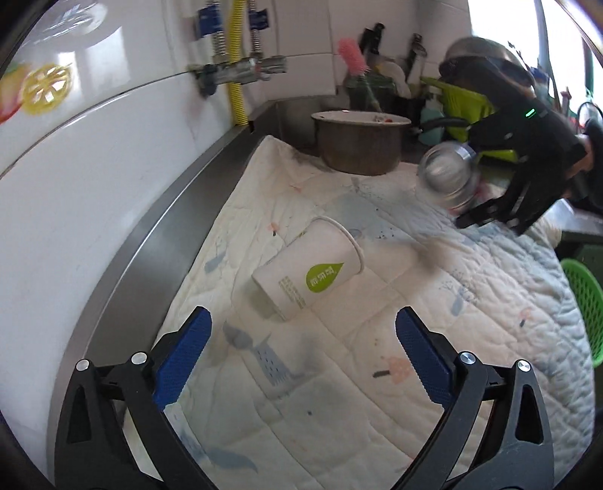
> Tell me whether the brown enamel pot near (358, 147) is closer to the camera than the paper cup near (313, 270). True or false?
false
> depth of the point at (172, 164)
20.2 cm
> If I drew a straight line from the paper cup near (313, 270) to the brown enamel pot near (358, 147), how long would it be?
25.7 cm
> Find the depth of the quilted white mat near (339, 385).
16.2 cm
